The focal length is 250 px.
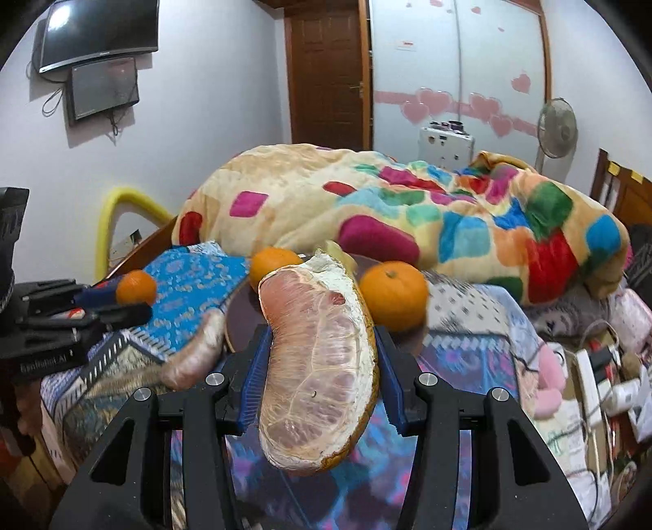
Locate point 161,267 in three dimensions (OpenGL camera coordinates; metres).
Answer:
(-0.249, 0.004, -0.345)

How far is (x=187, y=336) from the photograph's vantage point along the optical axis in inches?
9.22

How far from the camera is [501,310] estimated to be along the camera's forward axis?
241 mm

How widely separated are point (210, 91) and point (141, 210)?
997 mm

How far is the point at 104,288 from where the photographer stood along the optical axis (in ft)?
0.479

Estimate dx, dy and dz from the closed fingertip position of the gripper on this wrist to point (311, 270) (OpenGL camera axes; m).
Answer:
(-0.005, 0.037, -0.002)

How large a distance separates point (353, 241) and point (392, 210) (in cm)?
15.7

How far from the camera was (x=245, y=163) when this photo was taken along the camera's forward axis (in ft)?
2.308

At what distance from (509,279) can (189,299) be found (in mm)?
537

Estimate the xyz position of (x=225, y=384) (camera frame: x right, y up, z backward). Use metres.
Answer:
(-0.030, -0.037, -0.072)

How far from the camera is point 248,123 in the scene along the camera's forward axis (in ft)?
6.193

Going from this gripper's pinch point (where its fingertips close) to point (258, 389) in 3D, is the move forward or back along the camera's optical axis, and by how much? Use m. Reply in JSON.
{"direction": "back", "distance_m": 0.044}

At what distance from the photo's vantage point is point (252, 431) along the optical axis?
0.155m

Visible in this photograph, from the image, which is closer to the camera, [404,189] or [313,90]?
[404,189]

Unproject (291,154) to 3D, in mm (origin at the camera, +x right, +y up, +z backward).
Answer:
(-92, 401, -806)

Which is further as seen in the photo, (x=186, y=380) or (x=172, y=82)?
(x=172, y=82)

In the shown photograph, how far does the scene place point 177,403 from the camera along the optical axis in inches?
2.52

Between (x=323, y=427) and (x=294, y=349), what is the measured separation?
0.035 meters

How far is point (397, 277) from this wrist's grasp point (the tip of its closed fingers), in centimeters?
10.3

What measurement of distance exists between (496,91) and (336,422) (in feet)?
7.173

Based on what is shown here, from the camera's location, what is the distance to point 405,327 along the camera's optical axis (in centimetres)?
20.2

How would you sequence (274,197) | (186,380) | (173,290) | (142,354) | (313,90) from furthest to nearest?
(313,90) → (274,197) → (173,290) → (142,354) → (186,380)

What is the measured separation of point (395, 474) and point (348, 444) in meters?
0.102

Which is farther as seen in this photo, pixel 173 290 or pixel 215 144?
pixel 215 144

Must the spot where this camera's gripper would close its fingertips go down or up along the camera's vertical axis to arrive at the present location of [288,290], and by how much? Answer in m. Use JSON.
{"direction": "up", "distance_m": 0.027}

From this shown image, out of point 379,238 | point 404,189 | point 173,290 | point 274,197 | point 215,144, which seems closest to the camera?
point 173,290

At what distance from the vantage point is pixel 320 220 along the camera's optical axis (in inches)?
19.03
